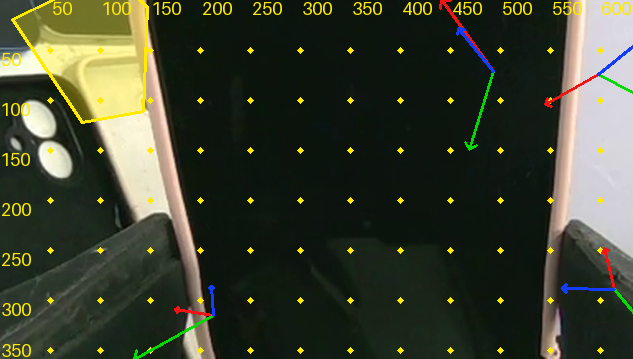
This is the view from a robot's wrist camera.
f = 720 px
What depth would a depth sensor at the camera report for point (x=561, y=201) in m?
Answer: 0.127 meters.
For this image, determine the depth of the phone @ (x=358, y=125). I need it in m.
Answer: 0.123 meters.
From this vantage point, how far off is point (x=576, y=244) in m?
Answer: 0.124 meters.
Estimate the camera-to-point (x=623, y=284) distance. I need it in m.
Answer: 0.101 meters.
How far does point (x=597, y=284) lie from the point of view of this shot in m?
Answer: 0.109 meters.
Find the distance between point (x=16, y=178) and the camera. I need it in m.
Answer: 0.278 meters.
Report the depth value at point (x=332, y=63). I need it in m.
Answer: 0.118 meters.
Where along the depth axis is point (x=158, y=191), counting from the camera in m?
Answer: 0.340 meters.
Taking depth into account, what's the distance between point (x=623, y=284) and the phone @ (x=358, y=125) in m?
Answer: 0.050 meters.
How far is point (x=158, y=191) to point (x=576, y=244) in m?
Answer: 0.246 meters.
